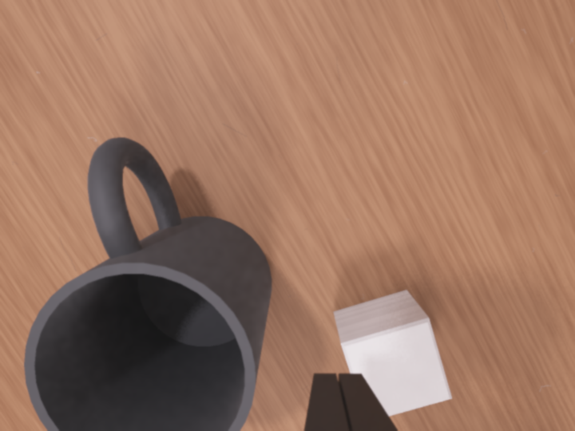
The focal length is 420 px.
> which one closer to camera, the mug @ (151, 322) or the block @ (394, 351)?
The block.
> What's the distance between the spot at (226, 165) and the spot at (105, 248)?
7.9 centimetres.
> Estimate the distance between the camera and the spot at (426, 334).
16.6 centimetres.
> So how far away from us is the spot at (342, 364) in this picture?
20.6 centimetres.
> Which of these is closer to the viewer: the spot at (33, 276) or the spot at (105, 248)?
The spot at (105, 248).
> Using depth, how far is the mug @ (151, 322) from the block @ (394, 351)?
11.1 centimetres.
